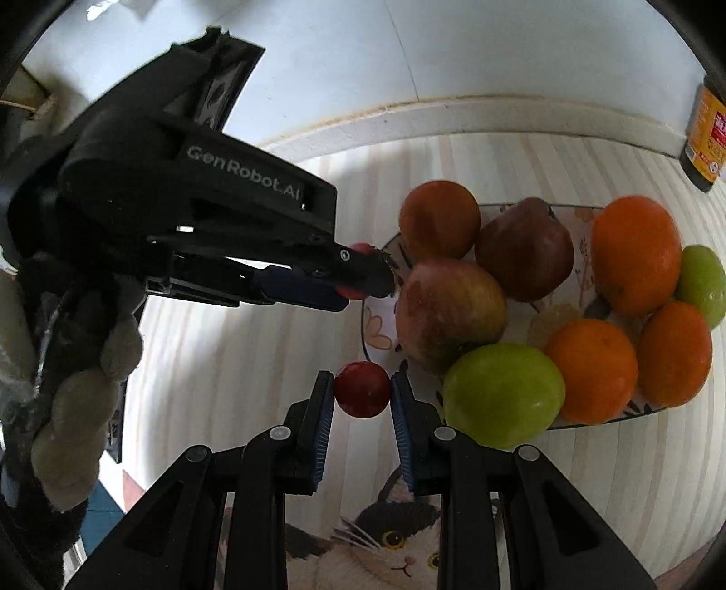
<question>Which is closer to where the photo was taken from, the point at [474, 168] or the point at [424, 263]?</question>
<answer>The point at [424, 263].</answer>
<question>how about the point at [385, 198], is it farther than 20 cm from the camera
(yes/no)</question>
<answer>Yes</answer>
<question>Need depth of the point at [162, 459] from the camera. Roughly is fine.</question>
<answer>About 24 cm.</answer>
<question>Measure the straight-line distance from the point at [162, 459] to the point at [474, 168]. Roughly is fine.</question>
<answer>Approximately 48 cm.</answer>
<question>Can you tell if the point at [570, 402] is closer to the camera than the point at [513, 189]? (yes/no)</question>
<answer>Yes</answer>
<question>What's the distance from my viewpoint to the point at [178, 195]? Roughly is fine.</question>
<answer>The camera is 5 cm from the point at [178, 195].</answer>
